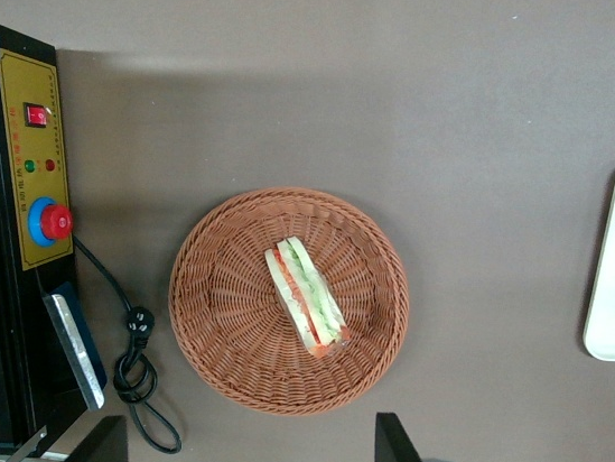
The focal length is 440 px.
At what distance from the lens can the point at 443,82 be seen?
0.53m

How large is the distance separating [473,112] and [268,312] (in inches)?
14.11

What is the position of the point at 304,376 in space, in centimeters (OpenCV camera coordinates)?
(-0.4, 19.5, 57.6)

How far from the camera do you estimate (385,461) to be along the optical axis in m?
0.12

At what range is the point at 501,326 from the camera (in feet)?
1.87

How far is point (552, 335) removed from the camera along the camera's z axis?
568 mm

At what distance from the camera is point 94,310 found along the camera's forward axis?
598 millimetres

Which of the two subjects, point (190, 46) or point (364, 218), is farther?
point (190, 46)

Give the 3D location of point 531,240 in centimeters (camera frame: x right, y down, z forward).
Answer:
(28.6, 1.2, 54.9)

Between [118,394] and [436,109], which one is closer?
[436,109]

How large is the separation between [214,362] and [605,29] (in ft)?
2.02

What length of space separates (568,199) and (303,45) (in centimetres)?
37.8

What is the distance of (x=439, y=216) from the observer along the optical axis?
1.809 ft

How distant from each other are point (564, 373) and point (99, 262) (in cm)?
64.8

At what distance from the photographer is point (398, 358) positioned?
58.6 centimetres

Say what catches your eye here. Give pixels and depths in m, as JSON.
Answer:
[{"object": "round reddish-brown wicker basket", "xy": [288, 299], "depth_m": 0.484}]

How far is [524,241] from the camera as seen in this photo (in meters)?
0.55

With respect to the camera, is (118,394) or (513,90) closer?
(513,90)
